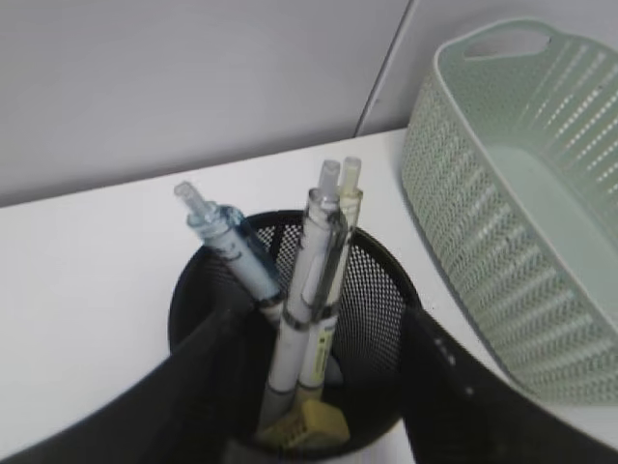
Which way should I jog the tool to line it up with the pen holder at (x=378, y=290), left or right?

Confirmed: right.

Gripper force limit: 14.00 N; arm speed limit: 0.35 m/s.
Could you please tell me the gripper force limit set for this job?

It is 14.00 N.

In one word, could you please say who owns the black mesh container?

Unknown

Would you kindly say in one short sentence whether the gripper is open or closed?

The gripper is open.

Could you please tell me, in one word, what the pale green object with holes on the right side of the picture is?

Basket

